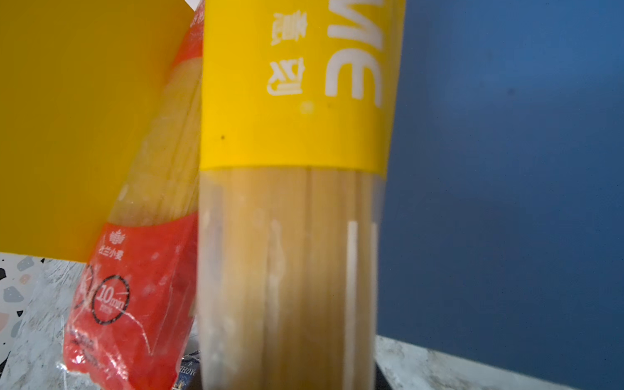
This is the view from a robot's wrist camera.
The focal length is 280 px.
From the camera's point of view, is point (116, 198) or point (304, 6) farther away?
Point (116, 198).
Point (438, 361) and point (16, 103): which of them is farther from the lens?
Point (438, 361).
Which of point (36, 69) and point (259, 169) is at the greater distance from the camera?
Point (36, 69).
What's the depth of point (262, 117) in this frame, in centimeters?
6.6 cm.
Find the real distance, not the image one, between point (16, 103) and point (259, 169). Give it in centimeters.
15.2 cm.
